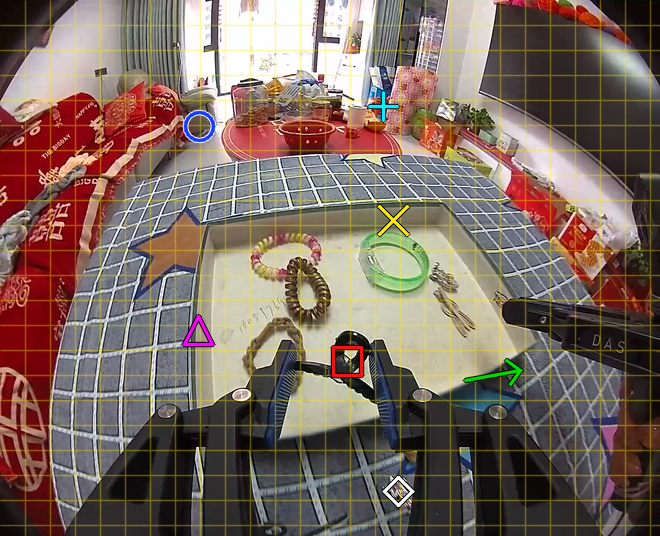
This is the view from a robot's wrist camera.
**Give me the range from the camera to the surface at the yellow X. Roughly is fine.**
12 inches.

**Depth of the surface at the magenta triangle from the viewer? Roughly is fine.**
7 inches.

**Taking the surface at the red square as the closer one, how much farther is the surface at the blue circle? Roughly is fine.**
66 inches.

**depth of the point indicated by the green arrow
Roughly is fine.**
8 inches.

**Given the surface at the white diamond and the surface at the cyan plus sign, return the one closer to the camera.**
The surface at the white diamond.

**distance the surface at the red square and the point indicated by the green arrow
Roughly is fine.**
8 inches.

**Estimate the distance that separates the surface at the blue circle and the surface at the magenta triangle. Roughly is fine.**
97 inches.

